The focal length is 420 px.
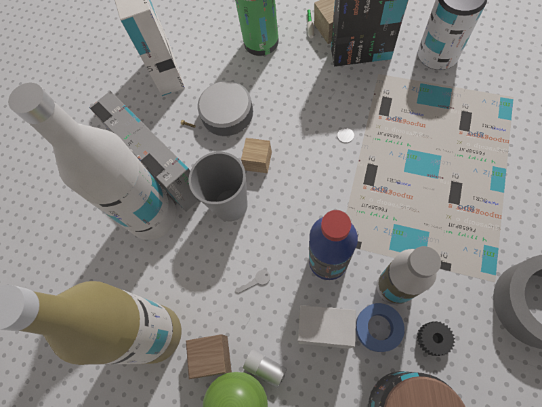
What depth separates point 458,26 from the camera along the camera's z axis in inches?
23.00

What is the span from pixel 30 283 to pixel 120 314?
304 mm

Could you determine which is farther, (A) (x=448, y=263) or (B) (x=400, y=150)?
(B) (x=400, y=150)

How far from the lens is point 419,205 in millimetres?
598

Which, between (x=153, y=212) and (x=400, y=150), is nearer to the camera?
(x=153, y=212)

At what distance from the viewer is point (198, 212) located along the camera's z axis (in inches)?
24.49

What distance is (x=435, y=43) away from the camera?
62.6cm

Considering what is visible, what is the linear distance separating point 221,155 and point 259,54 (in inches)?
9.97

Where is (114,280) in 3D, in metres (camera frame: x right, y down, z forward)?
(-0.224, 0.110, 0.596)

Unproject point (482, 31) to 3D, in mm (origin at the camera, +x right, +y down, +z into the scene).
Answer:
(353, -287, 695)

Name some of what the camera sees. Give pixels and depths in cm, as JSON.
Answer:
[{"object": "can", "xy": [225, 108], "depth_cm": 64.1}, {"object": "bottle", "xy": [93, 323], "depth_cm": 35.8}]

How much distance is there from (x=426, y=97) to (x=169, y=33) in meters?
0.459

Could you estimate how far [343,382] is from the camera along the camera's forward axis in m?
0.525

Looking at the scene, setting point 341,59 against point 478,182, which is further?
point 341,59

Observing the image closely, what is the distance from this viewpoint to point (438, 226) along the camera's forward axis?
58.4cm

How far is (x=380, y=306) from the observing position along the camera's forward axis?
535 mm

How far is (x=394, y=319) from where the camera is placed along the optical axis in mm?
528

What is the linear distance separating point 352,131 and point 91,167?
0.391 m
